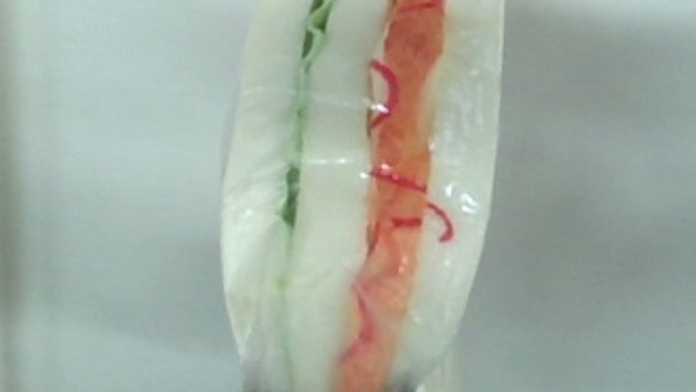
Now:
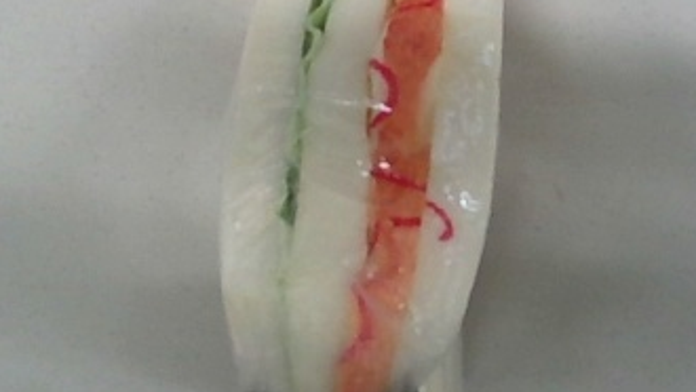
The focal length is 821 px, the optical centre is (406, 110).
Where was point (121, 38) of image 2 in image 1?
hidden
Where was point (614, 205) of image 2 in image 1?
out of view
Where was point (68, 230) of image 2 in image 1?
hidden
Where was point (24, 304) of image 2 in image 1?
hidden
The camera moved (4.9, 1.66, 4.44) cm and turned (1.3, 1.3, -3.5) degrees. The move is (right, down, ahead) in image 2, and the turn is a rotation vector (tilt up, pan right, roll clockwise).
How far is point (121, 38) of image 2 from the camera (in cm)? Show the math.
Same point in image 1: hidden, so can't triangulate
Depth ~ 20.8 cm
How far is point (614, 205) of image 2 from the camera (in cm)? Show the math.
Same point in image 1: out of view, so can't triangulate
Depth ~ 21.6 cm
